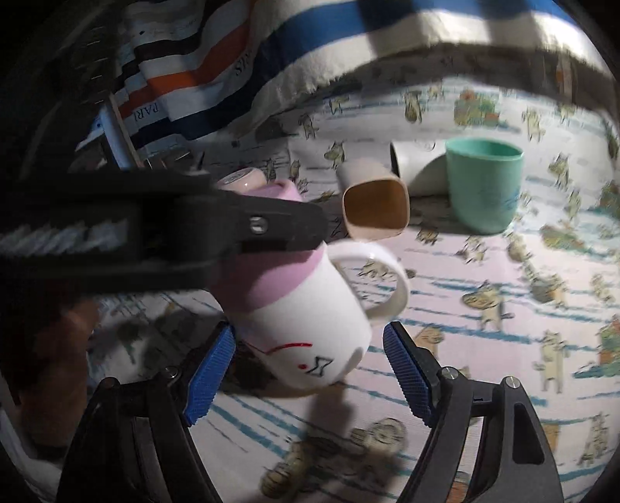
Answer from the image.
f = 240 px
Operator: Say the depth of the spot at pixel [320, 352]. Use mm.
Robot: 114
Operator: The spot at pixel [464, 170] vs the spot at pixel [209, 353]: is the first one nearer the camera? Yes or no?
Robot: No.
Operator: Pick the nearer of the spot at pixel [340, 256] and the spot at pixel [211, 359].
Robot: spot at pixel [211, 359]
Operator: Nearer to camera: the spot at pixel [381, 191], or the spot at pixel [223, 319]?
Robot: spot at pixel [223, 319]
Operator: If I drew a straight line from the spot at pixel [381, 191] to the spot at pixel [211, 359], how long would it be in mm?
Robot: 250
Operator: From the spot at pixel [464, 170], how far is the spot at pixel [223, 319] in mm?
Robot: 278
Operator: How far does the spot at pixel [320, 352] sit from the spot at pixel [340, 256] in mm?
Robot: 50
